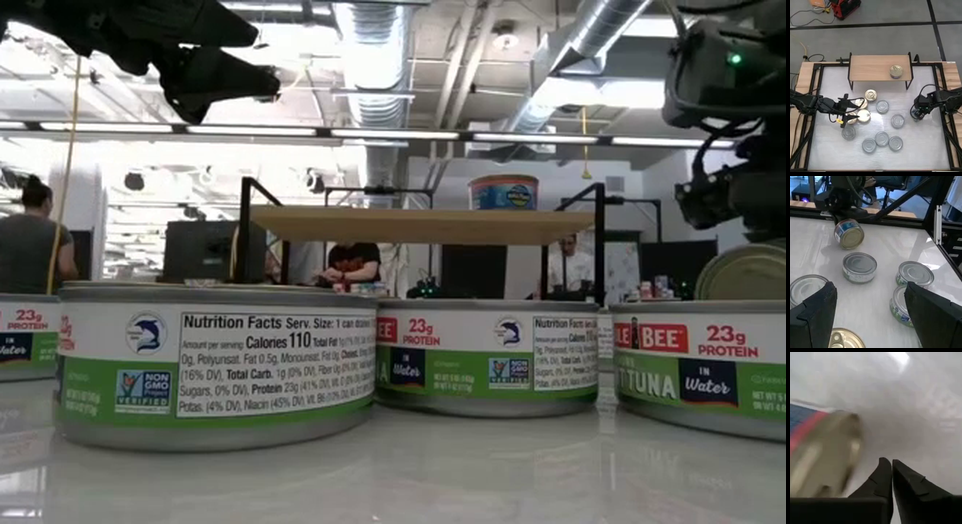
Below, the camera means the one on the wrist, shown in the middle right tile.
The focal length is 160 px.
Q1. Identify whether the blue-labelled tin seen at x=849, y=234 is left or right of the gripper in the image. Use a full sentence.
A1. The side of the gripper that the blue-labelled tin seen at x=849, y=234 is on is the left.

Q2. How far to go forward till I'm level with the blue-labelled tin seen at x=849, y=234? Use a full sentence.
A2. Counting only the direction the gripper points, the blue-labelled tin seen at x=849, y=234 is ahead of the jaw tips by 33.9 cm.

